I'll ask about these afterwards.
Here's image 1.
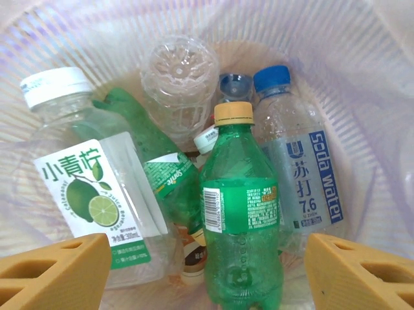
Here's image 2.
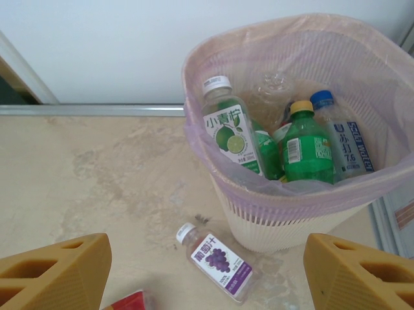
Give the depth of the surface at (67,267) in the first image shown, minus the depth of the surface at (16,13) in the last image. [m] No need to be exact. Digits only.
-0.52

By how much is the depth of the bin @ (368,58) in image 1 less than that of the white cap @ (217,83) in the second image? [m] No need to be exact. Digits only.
0.19

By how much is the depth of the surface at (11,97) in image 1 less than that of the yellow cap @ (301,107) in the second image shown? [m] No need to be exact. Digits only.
0.21

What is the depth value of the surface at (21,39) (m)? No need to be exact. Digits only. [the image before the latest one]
0.15

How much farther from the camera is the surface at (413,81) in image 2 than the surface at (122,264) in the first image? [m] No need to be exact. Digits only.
0.09

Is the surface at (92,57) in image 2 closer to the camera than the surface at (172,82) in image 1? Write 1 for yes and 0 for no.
0

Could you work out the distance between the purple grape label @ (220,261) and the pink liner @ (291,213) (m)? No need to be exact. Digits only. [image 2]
0.23

